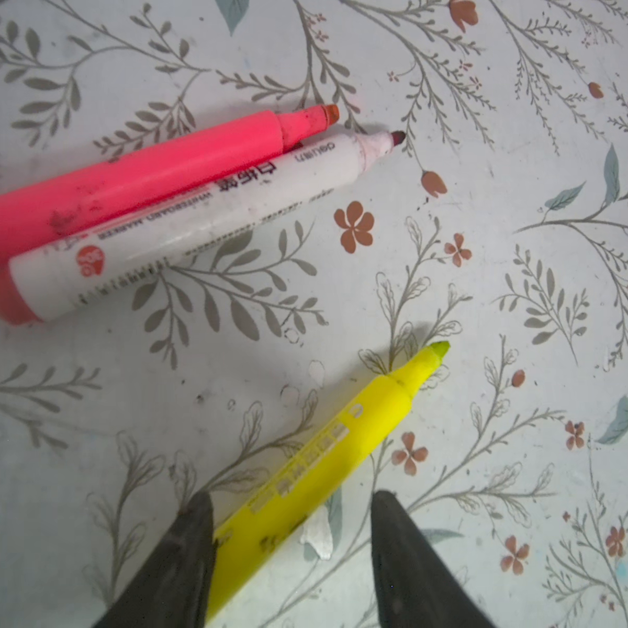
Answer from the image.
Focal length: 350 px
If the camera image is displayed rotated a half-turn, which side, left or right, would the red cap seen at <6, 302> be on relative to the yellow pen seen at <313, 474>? right
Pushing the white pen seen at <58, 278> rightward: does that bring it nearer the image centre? yes
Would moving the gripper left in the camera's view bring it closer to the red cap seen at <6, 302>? yes
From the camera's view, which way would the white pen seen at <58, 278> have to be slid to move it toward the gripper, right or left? right
